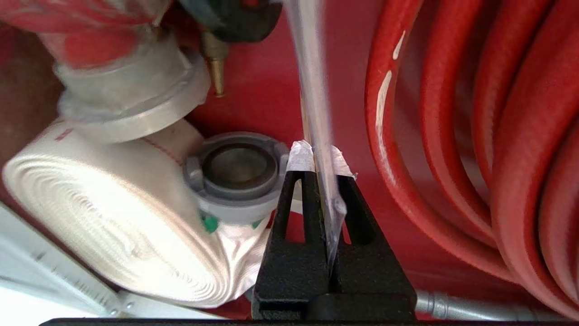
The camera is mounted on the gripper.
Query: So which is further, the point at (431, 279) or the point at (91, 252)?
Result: My answer is the point at (431, 279).
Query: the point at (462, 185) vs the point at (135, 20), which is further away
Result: The point at (462, 185).
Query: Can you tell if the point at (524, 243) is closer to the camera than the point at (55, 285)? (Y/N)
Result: Y
